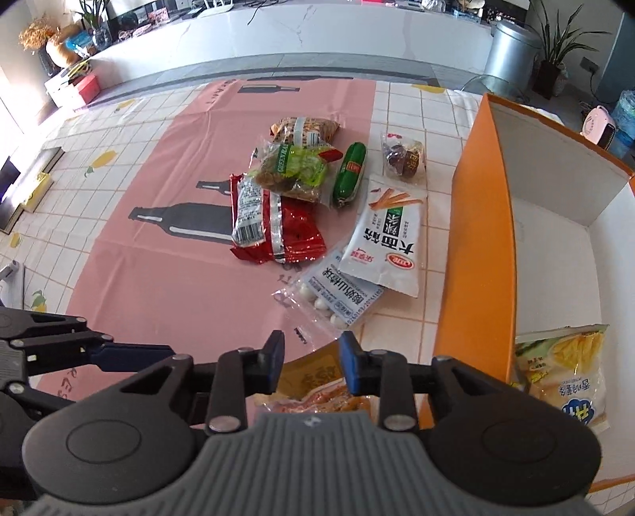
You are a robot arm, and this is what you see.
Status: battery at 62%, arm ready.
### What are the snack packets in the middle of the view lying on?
They are lying on a checked tablecloth with a large pink panel and bottle pictures.

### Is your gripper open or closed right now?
It is open.

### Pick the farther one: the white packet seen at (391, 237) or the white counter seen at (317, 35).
The white counter.

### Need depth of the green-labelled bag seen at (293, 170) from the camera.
25.3 cm.

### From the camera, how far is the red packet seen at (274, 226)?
26.0 cm.

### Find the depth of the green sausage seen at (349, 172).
28.9 cm.

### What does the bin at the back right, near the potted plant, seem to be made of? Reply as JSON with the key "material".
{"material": "metal"}

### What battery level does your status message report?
The status message reports a battery level of 62%.

